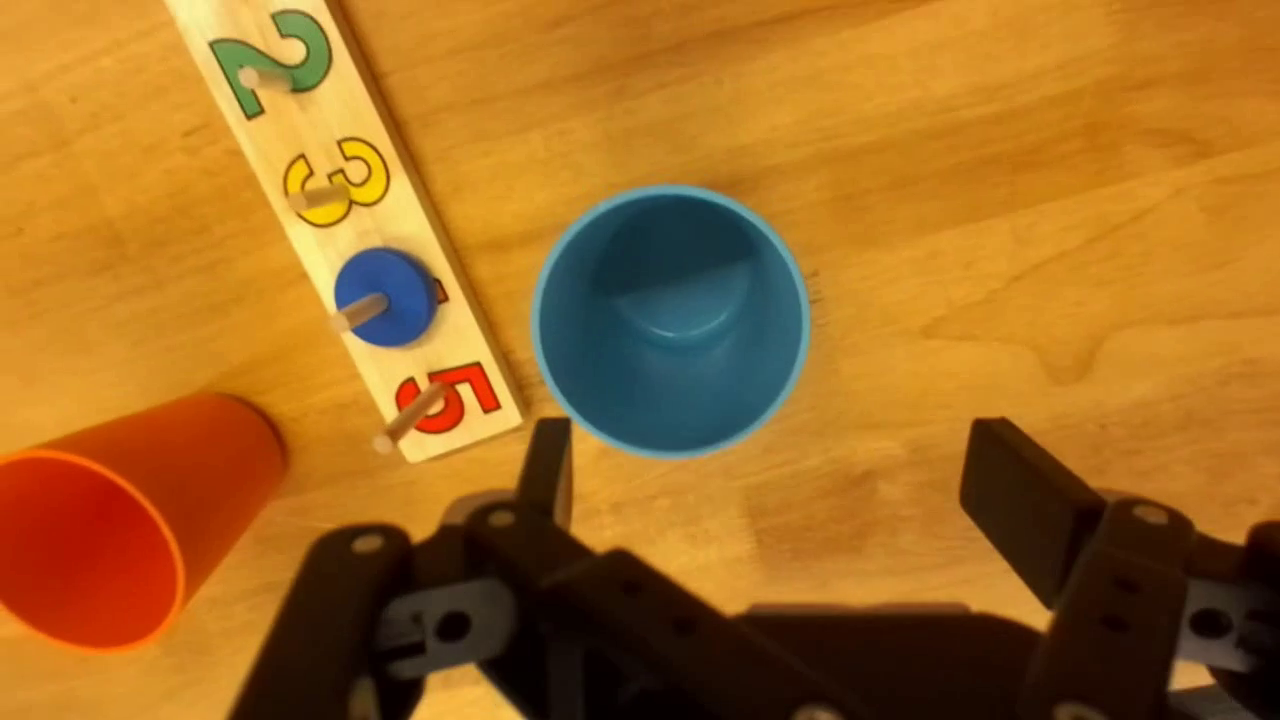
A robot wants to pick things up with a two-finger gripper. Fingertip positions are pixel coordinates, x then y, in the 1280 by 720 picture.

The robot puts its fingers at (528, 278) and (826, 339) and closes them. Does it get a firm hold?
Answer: Yes

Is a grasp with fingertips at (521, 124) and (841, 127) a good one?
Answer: No

